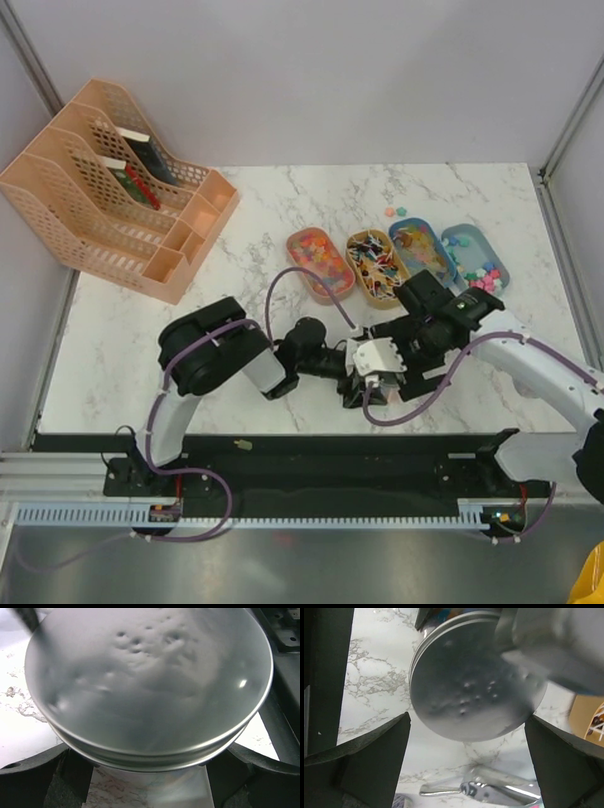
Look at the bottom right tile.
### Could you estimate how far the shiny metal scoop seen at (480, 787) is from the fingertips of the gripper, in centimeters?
approximately 18.2 cm

